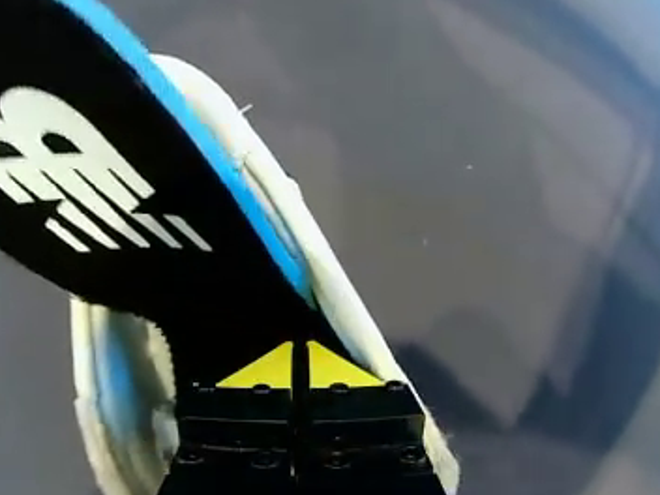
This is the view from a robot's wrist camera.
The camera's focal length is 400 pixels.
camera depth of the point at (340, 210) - 20.0 cm
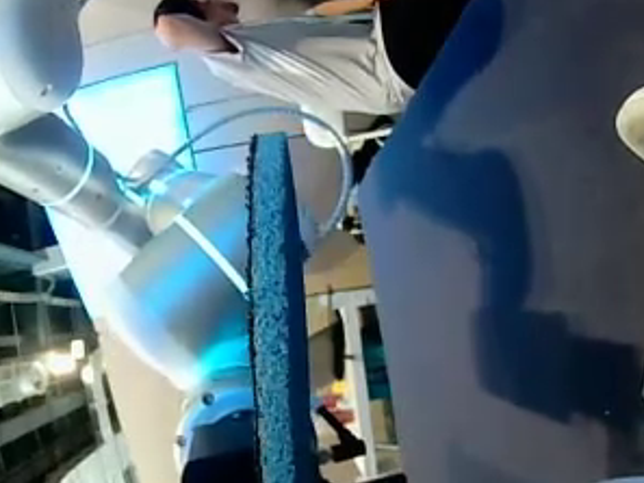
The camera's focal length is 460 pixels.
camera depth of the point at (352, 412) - 175.6 cm
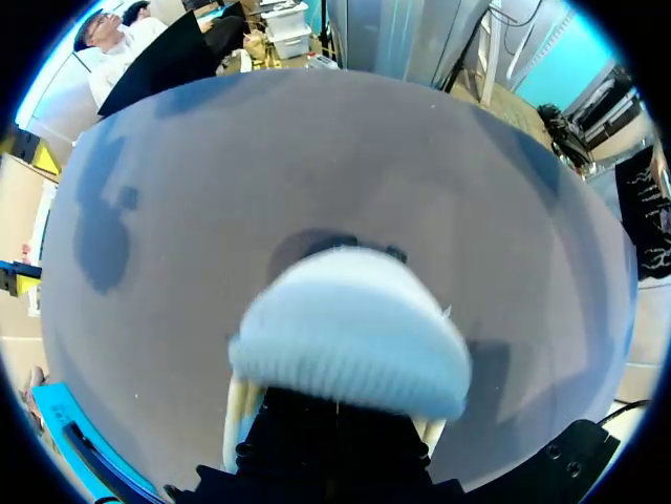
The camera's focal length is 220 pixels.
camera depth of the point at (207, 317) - 14.3 cm
